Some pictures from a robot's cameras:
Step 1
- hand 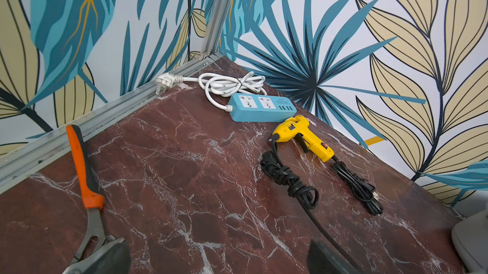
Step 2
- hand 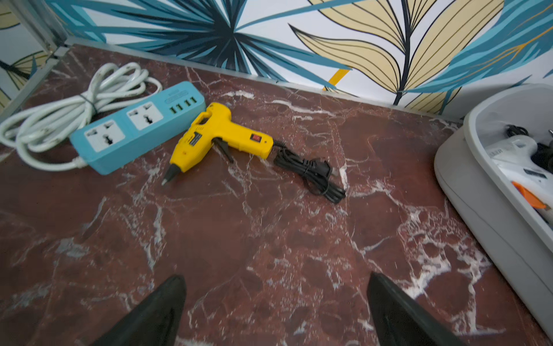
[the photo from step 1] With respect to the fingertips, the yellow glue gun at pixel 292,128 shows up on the right side of the frame.
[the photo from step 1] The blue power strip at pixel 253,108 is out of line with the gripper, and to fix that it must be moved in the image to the left.
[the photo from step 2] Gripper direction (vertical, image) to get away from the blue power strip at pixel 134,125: down.
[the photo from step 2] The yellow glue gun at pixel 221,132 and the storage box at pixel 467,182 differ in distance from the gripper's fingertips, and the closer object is the yellow glue gun.
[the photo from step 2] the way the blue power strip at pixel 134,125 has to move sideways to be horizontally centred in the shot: right.
